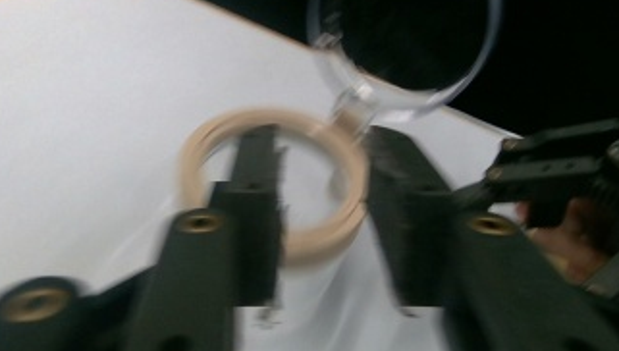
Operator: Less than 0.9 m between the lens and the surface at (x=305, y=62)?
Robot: yes
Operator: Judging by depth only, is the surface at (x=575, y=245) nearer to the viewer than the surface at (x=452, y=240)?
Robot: no
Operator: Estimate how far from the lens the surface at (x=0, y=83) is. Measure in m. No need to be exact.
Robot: 0.30 m
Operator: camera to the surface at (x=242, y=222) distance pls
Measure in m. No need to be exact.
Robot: 0.08 m
